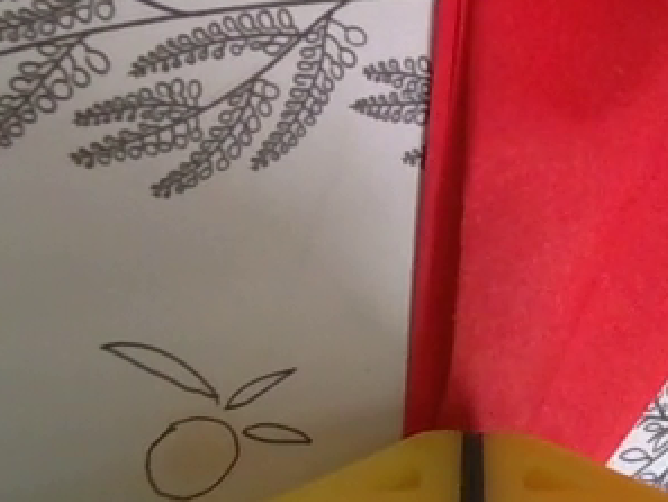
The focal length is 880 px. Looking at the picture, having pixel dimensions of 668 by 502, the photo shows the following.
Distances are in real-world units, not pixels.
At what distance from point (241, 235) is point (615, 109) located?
0.046m

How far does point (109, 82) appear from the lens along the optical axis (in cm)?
7.9

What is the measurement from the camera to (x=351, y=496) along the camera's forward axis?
7.8 centimetres

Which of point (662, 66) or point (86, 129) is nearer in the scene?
point (86, 129)

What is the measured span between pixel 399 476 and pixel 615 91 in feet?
0.162

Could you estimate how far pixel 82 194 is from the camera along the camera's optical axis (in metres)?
0.079

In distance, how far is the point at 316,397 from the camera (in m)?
0.091

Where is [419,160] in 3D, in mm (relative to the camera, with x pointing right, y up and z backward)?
(9, 10, -92)

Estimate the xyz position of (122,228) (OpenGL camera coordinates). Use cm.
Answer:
(-1.8, 0.2, -8.1)

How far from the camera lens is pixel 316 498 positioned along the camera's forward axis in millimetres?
79

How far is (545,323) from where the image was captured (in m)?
0.098

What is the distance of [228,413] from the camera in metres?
0.088

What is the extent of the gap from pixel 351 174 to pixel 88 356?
1.16 inches

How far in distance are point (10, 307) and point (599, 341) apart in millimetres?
64

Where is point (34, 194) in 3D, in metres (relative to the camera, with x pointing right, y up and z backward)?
(-0.025, 0.005, -0.078)

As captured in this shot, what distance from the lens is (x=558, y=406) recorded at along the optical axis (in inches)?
4.05

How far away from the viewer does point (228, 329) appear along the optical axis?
8.7 cm
